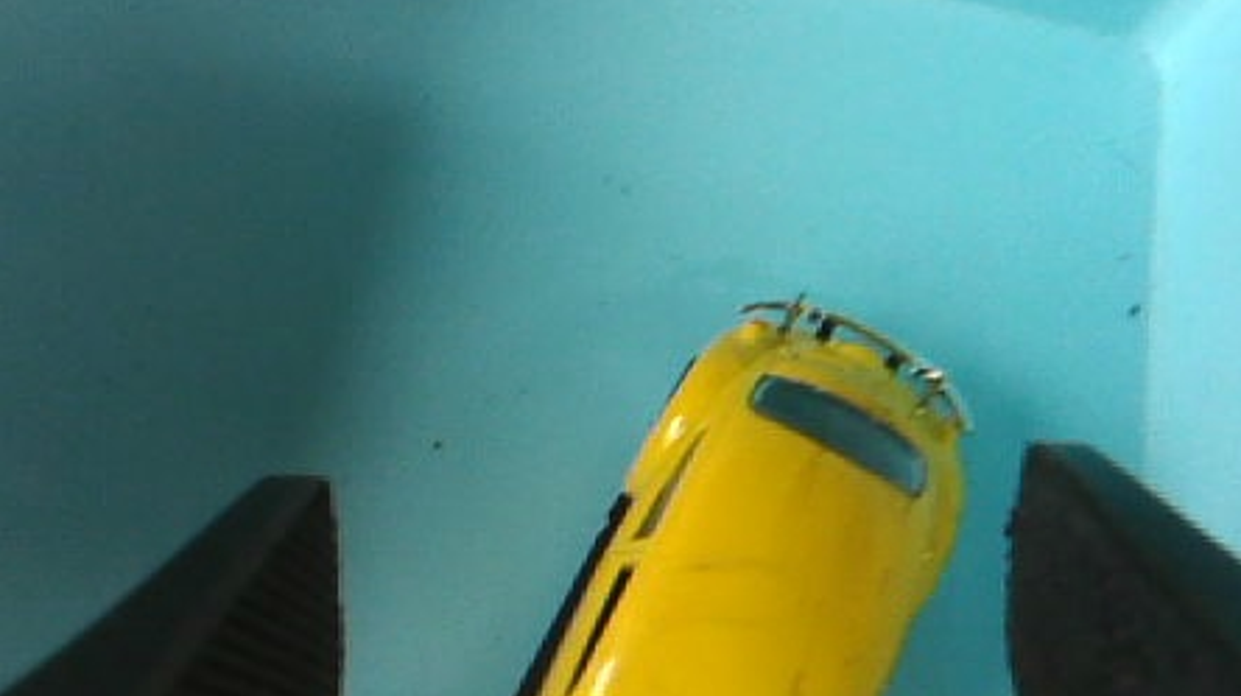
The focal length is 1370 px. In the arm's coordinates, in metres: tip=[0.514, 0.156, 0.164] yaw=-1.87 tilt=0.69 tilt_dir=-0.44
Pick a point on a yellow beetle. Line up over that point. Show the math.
Yellow beetle: pixel (753, 627)
Spot straight below the gripper: (623, 622)
Error right in the picture ≈ 0.018 m
Error up in the picture ≈ 0.000 m
Picture right, in the arm's axes = (cos(yaw), sin(yaw)) = (cos(-1.87), sin(-1.87)) = (-0.295, -0.956)
Picture up, in the arm's axes = (-sin(yaw), cos(yaw)) = (0.956, -0.295)
Move = error right * picture right + error up * picture up = 0.018 * (-0.295, -0.956) + 0.000 * (0.956, -0.295) = (-0.005, -0.017) m
Target = tip + move = (0.514, 0.156) + (-0.005, -0.017) = (0.509, 0.139) m
Distance to move = sqrt((-0.005)^2 + (-0.017)^2) = 0.018 m
Lined up to begin with (within 0.02 m)? 0.018 < 0.02, so yes
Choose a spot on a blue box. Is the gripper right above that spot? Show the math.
Blue box: pixel (462, 93)
Spot straight below the gripper: (623, 622)
Error right in the picture ≈ -0.029 m
Error up in the picture ≈ 0.087 m
Picture right, in the arm's axes = (cos(yaw), sin(yaw)) = (cos(-1.87), sin(-1.87)) = (-0.295, -0.956)
Picture up, in the arm's axes = (-sin(yaw), cos(yaw)) = (0.956, -0.295)
Move = error right * picture right + error up * picture up = -0.029 * (-0.295, -0.956) + 0.087 * (0.956, -0.295) = (0.092, 0.002) m
Target = tip + move = (0.514, 0.156) + (0.092, 0.002) = (0.606, 0.158) m
Distance to move = sqrt(0.092^2 + 0.002^2) = 0.092 m
Lined up (within 0.02 m)? 0.092 >= 0.02, so no
